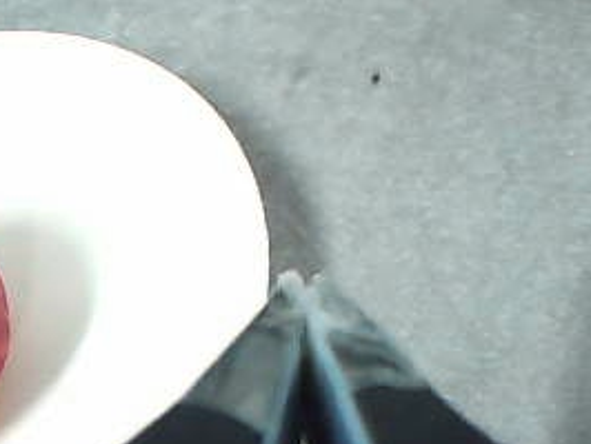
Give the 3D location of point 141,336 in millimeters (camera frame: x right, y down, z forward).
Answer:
(-41, 30, 272)

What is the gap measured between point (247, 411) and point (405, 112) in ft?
0.69

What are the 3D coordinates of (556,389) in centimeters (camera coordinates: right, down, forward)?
(6.1, 3.9, 24.1)

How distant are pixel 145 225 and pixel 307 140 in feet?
0.18

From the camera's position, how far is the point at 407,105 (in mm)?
298

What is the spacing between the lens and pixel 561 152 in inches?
10.93

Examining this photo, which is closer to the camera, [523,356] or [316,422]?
[316,422]

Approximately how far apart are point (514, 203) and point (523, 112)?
3.2 cm

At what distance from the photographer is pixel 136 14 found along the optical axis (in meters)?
0.34

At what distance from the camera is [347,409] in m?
0.10

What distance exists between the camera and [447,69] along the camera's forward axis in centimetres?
30.3

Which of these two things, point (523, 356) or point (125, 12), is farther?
point (125, 12)

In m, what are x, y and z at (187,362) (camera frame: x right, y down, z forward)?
(-0.028, 0.036, 0.264)

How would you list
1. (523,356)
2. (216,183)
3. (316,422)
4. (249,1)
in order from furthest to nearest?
(249,1)
(216,183)
(523,356)
(316,422)

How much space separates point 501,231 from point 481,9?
8.4 centimetres

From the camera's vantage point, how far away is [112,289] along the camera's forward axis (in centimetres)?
28.2

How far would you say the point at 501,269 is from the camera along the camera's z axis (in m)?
0.26

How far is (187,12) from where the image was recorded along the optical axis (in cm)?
34.1

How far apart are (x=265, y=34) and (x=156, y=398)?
0.422ft

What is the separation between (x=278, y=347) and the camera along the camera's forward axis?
111 millimetres

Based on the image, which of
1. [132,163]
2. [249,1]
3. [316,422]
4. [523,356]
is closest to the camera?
[316,422]

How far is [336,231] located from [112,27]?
122mm
